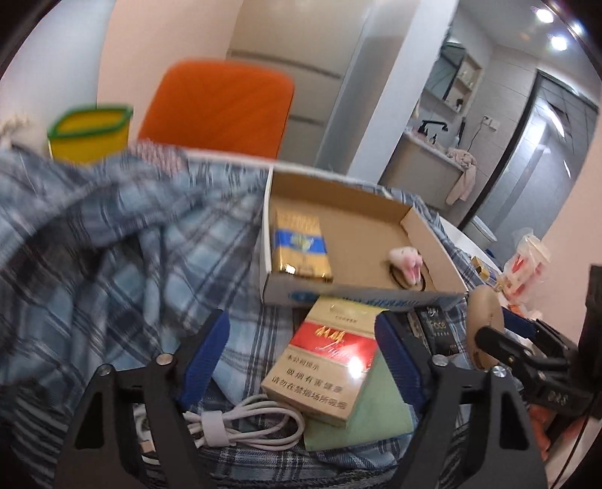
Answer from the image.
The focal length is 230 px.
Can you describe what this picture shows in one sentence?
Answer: Black gripper fingers with blue pads reach over a surface covered in blue plaid cloth, where a red-and-gold carton, a coiled white cable and an open cardboard box sit, with an orange chair and a bathroom area behind.
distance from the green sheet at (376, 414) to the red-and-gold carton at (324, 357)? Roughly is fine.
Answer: About 0.05 m
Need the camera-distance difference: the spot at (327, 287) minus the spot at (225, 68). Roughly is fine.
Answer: About -0.18 m
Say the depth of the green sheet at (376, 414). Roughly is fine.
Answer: About 0.11 m
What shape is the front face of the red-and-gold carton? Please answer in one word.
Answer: Rectangular
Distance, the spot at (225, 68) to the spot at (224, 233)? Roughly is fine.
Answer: About 0.40 m
